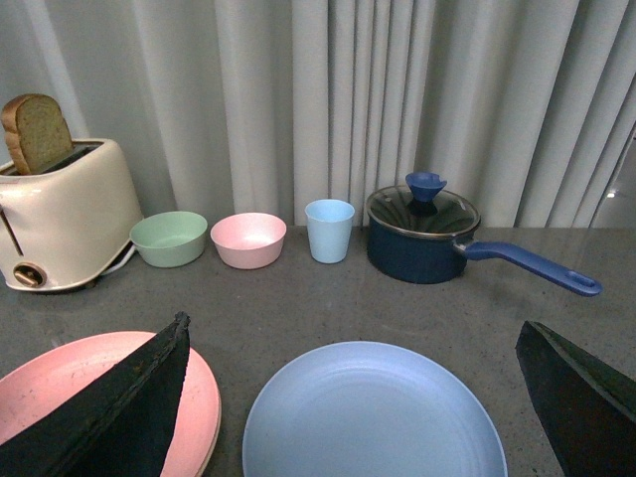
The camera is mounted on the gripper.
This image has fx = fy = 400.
- the light blue plate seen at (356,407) L/R of the fingertips: right
- Up/down to aim the gripper at the light blue plate (camera frame): down
- fingers to the light blue plate forward along the approach axis: 180 mm
